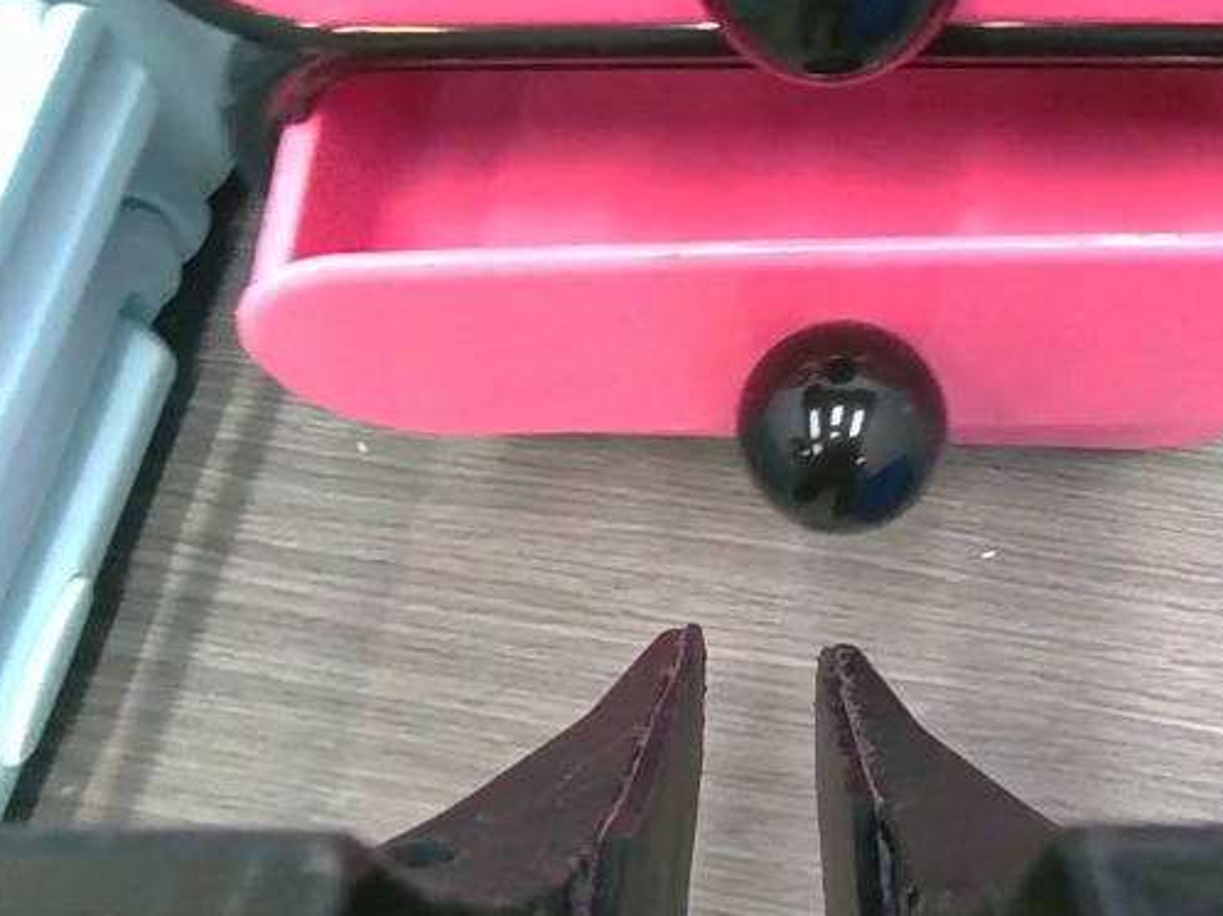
**Question:** For my lab report, what is the width of the black knob near column 843, row 421?
**Answer:** 3 centimetres.

